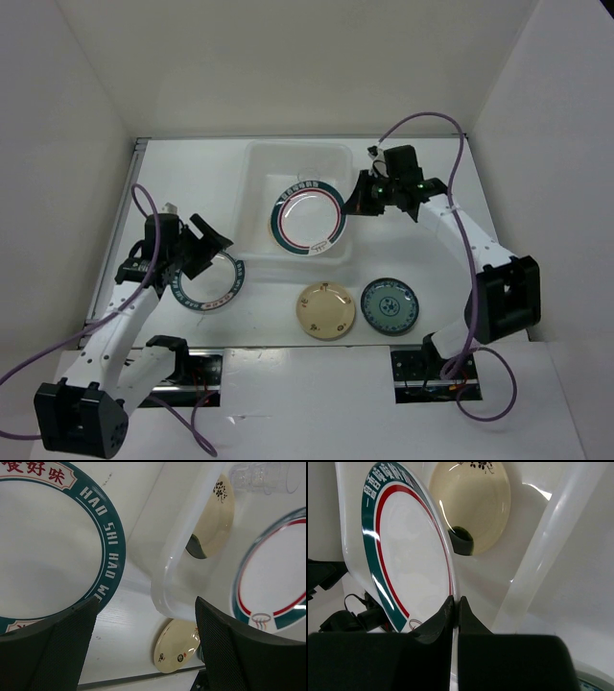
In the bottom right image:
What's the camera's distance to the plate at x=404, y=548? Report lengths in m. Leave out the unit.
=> 0.205
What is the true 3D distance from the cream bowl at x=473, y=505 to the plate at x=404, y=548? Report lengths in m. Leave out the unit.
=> 0.127
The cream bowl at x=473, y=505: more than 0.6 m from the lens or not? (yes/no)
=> No.
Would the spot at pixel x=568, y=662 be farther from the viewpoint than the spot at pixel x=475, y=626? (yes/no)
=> No.
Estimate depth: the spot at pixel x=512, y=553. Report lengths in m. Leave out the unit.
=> 0.257
